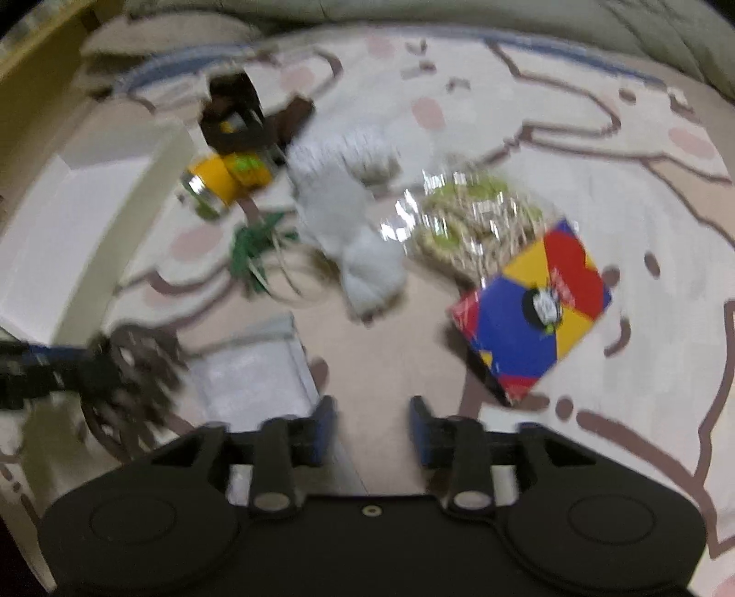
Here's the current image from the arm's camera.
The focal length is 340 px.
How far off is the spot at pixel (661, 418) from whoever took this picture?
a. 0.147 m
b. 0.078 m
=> a
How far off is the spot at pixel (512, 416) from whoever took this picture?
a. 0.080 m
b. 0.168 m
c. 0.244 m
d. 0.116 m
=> b
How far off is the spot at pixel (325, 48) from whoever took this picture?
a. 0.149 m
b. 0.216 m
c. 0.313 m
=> c
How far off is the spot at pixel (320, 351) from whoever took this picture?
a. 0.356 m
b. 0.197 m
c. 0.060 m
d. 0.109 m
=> b
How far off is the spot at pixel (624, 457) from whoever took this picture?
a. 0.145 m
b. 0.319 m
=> a
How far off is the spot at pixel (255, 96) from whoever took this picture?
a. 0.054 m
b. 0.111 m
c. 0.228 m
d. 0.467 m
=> c
